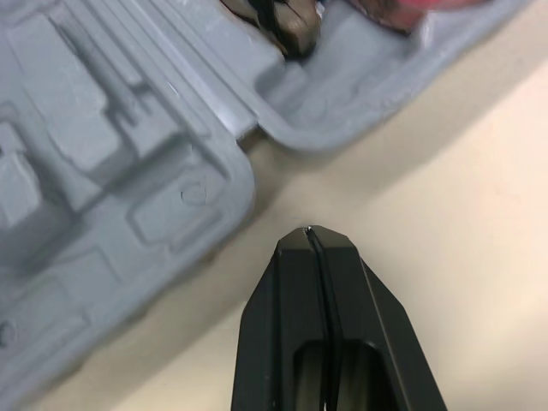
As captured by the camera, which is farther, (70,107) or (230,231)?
(70,107)

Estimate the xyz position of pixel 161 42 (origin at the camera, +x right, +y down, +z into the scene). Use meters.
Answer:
(-0.039, -0.056, 0.114)

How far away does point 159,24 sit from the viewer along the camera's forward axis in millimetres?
115

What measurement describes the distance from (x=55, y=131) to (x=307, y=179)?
0.085 metres

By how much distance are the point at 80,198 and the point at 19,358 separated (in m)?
0.047

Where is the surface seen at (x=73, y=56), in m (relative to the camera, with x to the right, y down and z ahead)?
(-0.071, -0.053, 0.117)

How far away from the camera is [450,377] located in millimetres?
90

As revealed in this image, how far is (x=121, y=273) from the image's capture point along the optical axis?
0.314ft

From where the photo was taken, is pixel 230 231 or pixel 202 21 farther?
pixel 202 21

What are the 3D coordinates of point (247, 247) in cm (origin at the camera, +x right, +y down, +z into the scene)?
(-0.9, 1.3, 10.2)

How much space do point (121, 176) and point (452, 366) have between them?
4.39 inches

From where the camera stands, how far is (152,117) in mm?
110

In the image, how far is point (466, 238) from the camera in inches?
3.93

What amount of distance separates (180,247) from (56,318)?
38mm

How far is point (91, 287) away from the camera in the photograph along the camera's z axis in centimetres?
9.4

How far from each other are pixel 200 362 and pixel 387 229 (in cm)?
6.8

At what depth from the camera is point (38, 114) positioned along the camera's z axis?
0.375 ft

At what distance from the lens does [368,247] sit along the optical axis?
0.102 meters

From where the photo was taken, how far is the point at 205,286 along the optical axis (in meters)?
0.100
